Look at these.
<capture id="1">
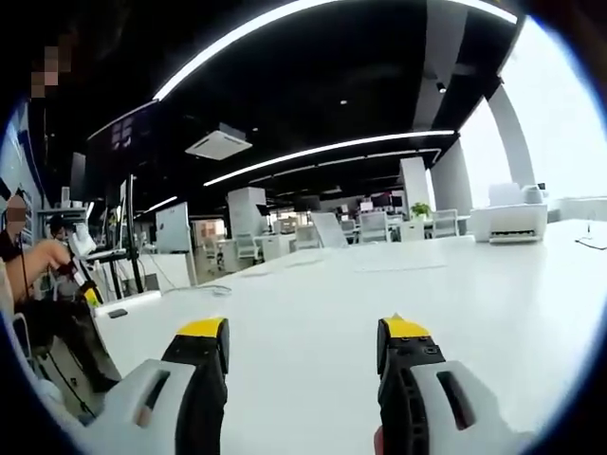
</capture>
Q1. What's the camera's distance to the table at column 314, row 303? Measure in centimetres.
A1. 37 centimeters.

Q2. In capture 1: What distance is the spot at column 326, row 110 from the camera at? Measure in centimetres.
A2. 293 centimeters.

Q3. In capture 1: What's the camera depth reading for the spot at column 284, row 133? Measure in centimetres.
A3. 360 centimeters.

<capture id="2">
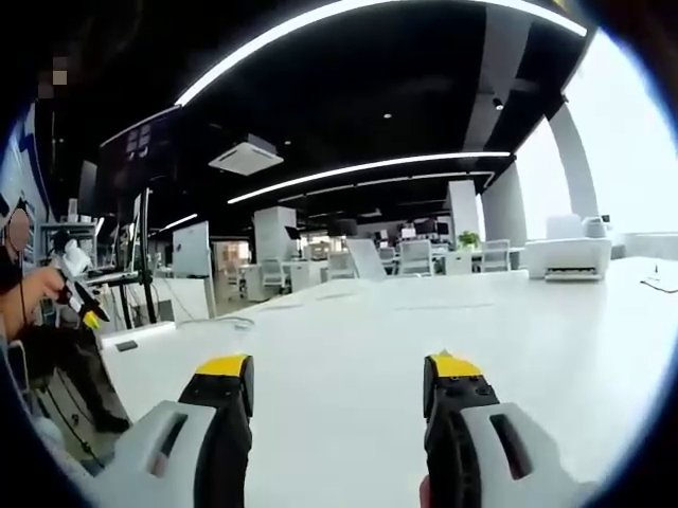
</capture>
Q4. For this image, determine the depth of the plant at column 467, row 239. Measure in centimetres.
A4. 331 centimeters.

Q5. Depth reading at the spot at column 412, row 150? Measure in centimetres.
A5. 378 centimeters.

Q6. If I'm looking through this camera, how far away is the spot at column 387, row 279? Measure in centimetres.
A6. 109 centimeters.

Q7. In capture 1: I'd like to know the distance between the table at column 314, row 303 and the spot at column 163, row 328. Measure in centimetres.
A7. 30 centimeters.

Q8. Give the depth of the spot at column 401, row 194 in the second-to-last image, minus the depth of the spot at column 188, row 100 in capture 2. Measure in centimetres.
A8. 371 centimeters.

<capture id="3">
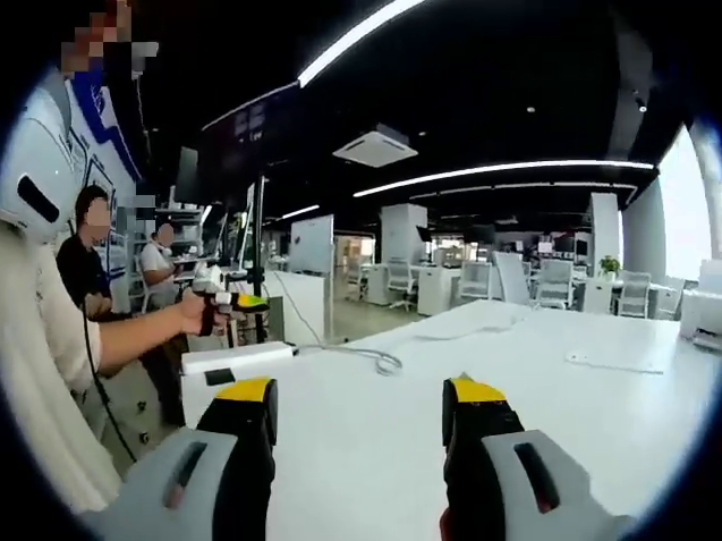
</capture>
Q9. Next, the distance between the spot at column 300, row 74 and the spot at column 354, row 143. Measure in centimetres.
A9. 150 centimeters.

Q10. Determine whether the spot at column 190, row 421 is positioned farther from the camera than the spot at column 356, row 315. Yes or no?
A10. No.

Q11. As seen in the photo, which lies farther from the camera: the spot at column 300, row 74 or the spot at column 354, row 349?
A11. The spot at column 300, row 74.

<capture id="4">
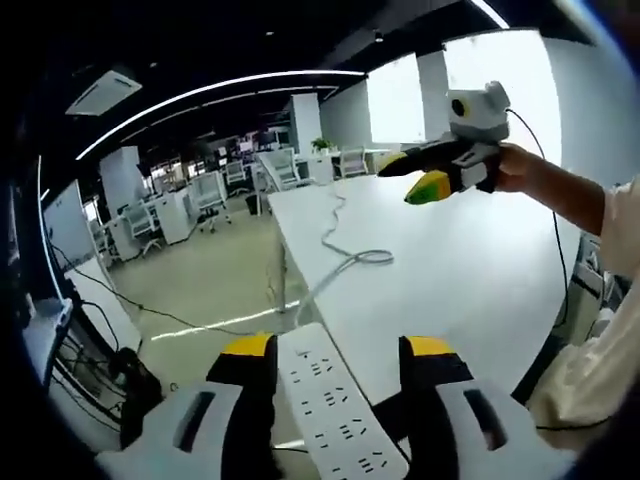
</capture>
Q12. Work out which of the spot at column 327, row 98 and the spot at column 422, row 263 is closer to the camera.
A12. The spot at column 422, row 263.

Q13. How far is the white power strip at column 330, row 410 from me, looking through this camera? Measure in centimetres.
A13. 15 centimeters.

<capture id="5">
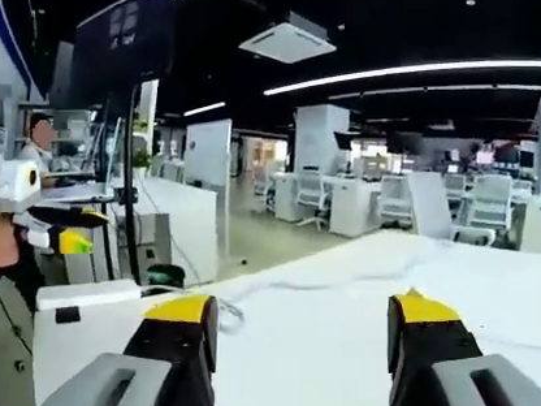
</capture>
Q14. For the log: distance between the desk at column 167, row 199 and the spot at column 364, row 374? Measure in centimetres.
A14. 188 centimeters.

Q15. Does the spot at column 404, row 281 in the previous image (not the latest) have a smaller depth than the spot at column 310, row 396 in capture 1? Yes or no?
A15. No.

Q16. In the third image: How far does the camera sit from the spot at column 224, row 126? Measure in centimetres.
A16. 79 centimeters.

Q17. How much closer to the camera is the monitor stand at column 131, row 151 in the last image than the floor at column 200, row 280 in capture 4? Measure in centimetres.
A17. 76 centimeters.

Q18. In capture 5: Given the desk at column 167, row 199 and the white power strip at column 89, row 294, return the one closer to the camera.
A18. The white power strip.

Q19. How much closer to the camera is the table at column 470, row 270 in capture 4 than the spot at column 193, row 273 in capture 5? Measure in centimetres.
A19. 174 centimeters.

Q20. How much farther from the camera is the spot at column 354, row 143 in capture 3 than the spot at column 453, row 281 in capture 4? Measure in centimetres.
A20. 267 centimeters.

